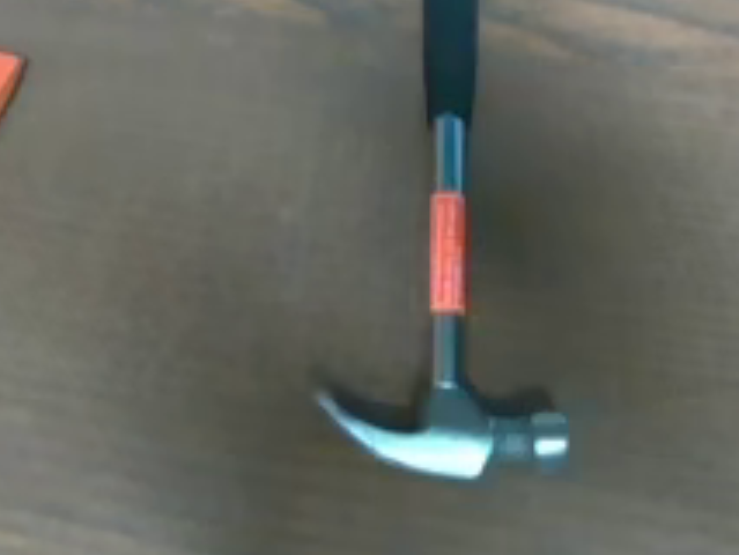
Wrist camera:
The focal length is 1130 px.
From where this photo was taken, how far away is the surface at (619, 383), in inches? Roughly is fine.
12 in.

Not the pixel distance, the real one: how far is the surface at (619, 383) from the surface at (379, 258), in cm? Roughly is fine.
7 cm.

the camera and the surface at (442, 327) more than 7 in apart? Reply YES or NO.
YES.

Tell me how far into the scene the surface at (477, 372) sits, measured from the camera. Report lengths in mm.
305 mm.

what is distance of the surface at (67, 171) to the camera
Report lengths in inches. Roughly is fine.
13 in.

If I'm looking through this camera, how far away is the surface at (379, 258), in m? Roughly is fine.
0.32 m.

